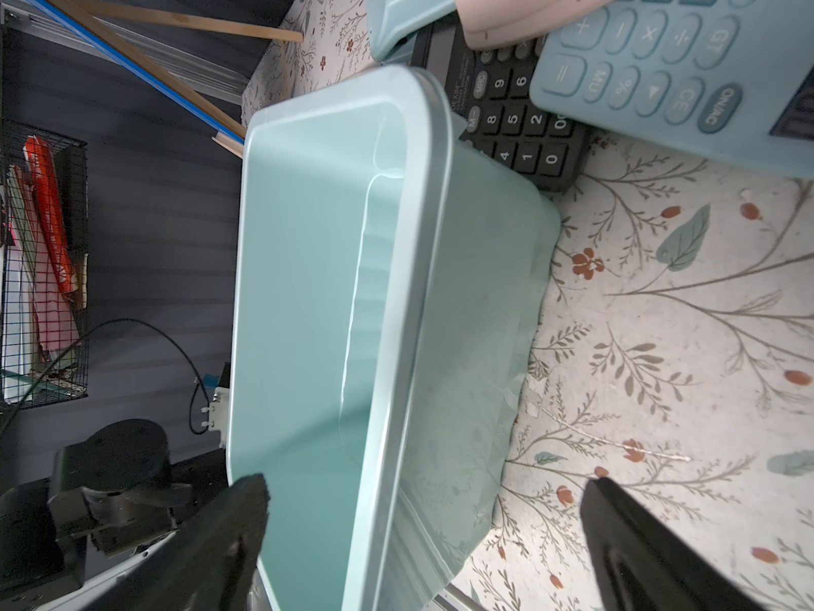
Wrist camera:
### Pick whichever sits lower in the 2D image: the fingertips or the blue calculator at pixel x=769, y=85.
the fingertips

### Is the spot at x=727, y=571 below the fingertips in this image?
yes

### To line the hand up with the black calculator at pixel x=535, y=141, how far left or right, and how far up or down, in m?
right by 0.068 and up by 0.074

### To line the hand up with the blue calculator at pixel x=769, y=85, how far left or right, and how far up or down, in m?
right by 0.135 and up by 0.098

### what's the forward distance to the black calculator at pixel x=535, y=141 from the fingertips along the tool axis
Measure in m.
0.179

